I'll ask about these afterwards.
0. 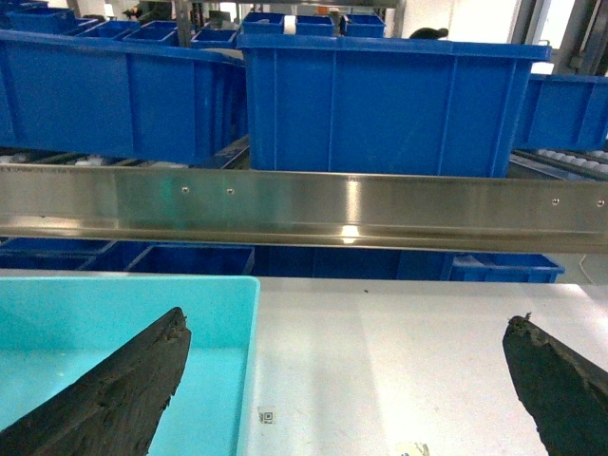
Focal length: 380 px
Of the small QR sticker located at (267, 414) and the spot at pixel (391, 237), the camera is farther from the spot at pixel (391, 237).
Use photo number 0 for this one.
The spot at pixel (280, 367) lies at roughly 17 in from the camera.
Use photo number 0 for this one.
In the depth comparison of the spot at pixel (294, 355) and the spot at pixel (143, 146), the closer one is the spot at pixel (294, 355).
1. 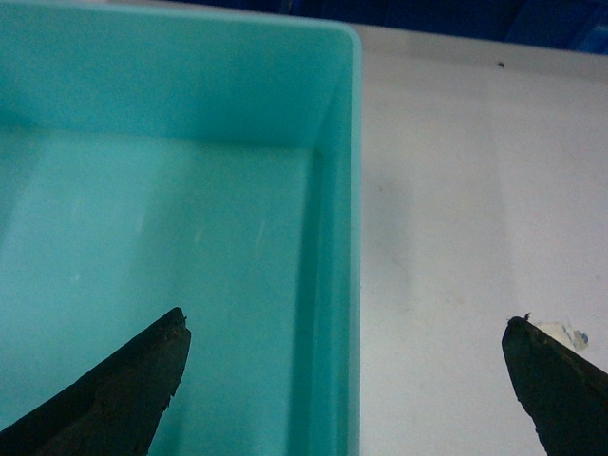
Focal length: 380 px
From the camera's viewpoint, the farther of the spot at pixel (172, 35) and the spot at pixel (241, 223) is the spot at pixel (241, 223).
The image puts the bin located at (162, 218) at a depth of 10 in.
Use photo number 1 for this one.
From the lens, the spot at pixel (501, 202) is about 11 in away.
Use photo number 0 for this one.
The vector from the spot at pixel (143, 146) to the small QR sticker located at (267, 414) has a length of 18 in.
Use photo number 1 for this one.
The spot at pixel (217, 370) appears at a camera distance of 9 in.
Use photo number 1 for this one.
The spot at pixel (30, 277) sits 9 in from the camera.
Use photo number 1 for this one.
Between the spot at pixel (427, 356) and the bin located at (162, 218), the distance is 8 in.
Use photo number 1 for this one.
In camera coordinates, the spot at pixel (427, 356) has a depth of 9 in.
